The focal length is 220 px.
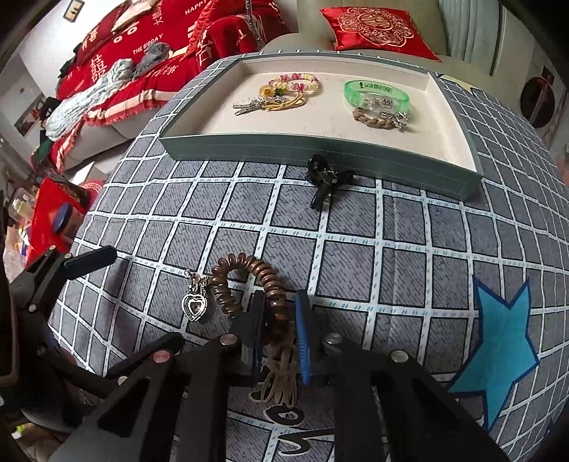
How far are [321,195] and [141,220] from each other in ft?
0.553

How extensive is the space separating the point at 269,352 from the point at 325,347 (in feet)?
0.180

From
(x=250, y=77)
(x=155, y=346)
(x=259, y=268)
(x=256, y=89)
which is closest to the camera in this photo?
(x=155, y=346)

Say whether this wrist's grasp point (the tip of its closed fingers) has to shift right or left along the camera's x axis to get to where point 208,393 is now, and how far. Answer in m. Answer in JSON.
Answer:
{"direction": "left", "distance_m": 0.022}

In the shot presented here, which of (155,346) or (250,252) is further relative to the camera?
(250,252)

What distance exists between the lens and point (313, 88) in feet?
0.697

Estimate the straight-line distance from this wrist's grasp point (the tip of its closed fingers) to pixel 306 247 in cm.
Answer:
4.0

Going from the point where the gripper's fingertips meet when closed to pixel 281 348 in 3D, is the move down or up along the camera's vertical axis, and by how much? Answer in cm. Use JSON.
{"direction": "down", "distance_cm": 2.4}

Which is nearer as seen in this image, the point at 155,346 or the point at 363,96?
the point at 155,346

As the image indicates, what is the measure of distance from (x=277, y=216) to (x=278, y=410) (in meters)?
0.131

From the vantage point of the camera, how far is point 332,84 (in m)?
0.222

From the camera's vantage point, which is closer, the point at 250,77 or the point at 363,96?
the point at 363,96

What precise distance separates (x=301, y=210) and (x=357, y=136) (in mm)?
94

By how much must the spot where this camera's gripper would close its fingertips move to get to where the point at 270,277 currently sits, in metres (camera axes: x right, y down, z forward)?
(-0.006, -0.016, 0.001)

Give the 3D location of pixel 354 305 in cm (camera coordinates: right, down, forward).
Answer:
(4.5, 3.8, 12.3)

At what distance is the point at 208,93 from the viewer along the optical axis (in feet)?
0.735

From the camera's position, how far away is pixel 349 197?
0.154 m

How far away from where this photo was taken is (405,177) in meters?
0.141

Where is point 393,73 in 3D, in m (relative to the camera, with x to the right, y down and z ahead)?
(0.160, -0.236, 0.204)

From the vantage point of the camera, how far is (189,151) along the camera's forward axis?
0.622 ft

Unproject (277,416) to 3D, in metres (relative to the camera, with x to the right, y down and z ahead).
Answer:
(0.000, 0.105, 0.102)

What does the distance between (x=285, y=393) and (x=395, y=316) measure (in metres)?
0.081

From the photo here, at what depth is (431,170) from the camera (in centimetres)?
12.3

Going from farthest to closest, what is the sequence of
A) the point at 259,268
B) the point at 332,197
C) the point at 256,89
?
the point at 256,89
the point at 332,197
the point at 259,268

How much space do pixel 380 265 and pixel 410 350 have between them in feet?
0.193

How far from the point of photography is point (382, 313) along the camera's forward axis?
0.117 metres

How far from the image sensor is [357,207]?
149mm
